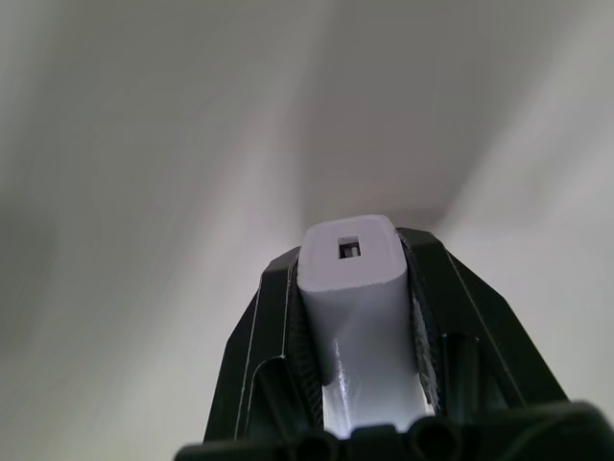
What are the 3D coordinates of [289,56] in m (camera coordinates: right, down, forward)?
(-0.003, -0.038, 0.083)

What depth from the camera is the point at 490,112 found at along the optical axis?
85 mm

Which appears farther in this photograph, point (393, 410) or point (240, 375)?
point (393, 410)

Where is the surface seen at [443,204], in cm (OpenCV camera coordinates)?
(3.6, -0.7, 9.5)

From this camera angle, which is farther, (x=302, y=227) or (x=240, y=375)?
(x=302, y=227)

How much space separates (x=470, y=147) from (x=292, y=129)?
0.042 meters

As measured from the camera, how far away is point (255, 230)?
0.102 m

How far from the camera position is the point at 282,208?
10.0cm

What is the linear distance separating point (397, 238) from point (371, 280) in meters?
0.013

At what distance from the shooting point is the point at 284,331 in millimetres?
64

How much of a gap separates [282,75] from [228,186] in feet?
0.099

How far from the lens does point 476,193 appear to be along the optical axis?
9.3cm

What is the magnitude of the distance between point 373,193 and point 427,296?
3.8cm

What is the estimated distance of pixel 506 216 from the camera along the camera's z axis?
0.094 m

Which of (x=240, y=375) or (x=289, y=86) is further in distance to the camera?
(x=289, y=86)

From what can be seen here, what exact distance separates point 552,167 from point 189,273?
0.318 ft

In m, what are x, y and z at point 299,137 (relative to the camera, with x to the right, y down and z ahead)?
(0.000, -0.022, 0.091)

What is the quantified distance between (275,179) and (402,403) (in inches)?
2.35

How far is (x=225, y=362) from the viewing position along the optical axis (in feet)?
0.205

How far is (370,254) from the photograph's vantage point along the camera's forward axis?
3.00 inches

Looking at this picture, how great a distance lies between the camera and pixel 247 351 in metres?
0.063
